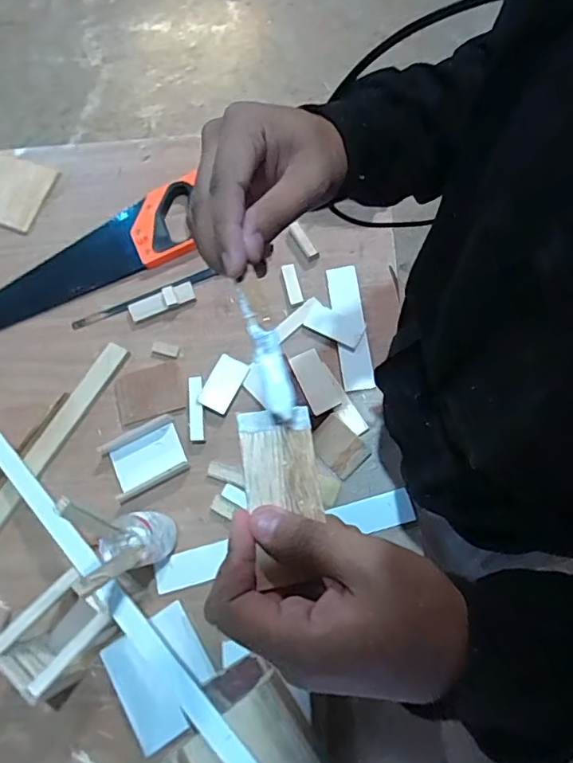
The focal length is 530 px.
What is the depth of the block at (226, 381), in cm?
73.7
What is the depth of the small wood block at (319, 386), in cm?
72.7
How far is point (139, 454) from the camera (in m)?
0.699
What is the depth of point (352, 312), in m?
0.758
